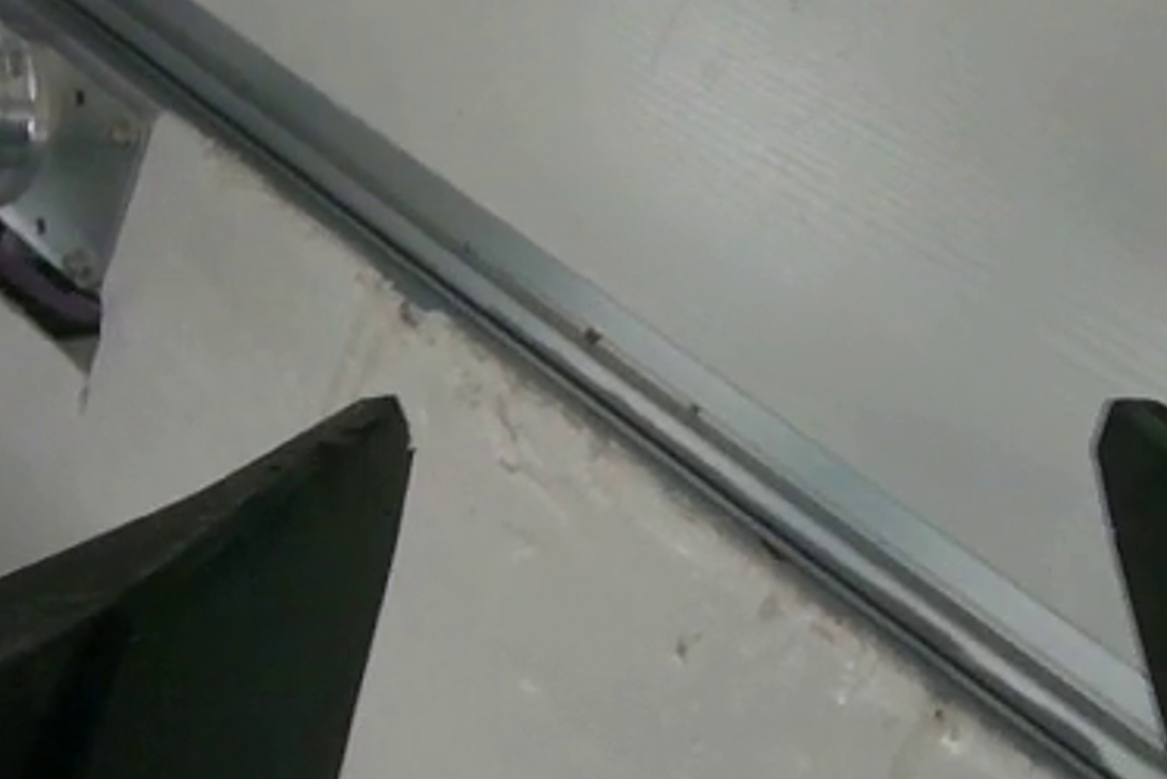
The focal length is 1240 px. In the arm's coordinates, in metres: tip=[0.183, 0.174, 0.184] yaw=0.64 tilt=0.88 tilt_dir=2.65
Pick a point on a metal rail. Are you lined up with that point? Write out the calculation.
Metal rail: at (683, 370)
Going straight down, the gripper lands at: (1099, 262)
Error right in the image ≈ -0.129 m
Error up in the image ≈ -0.040 m
Image right, in the arm's axes = (cos(yaw), sin(yaw)) = (cos(0.64), sin(0.64)) = (0.802, 0.597)
Image up, in the arm's axes = (-sin(yaw), cos(yaw)) = (-0.597, 0.802)
Move = error right · image right + error up · image up = -0.129 · (0.802, 0.597) + (-0.040) · (-0.597, 0.802) = (-0.080, -0.109) m
Goal = tip + move = (0.183, 0.174) + (-0.080, -0.109) = (0.103, 0.065) m
Distance to move = √((-0.080)² + (-0.109)²) = 0.135 m
Lined up (within 0.02 m)? 0.135 ≥ 0.02, so no
